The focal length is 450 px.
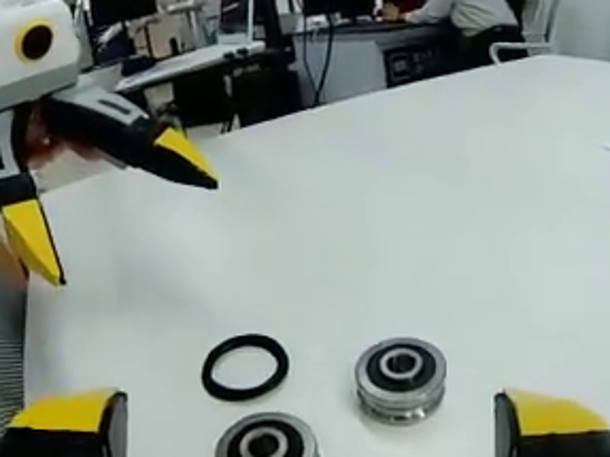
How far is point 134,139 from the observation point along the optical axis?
26.2 centimetres

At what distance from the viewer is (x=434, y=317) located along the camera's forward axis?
0.805ft

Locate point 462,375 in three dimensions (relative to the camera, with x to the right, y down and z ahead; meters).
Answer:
(0.077, 0.073, 0.204)

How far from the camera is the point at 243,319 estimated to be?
0.889ft

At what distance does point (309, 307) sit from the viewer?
27.4cm

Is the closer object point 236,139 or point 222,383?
point 222,383

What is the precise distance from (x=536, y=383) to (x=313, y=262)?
0.18 m

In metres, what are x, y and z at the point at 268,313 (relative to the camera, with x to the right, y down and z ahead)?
(-0.022, 0.053, 0.274)

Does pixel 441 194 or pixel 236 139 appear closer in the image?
pixel 441 194

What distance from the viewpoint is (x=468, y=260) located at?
289mm

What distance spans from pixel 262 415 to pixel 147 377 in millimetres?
87

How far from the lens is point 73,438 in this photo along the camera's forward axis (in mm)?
115

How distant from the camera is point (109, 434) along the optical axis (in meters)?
0.13

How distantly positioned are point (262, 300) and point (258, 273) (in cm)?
3.6

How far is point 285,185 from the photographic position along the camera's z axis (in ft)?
1.49

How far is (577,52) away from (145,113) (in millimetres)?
2414

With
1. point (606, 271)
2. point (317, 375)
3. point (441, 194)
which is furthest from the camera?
point (441, 194)

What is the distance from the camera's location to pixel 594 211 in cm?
31.0

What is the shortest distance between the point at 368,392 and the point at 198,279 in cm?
17.0

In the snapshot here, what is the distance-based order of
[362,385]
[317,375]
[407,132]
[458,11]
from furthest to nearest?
[458,11] → [407,132] → [317,375] → [362,385]

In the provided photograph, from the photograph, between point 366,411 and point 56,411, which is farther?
point 366,411

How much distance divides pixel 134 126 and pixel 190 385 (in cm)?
16.1

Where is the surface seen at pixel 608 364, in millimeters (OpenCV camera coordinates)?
(153, 72, 182)
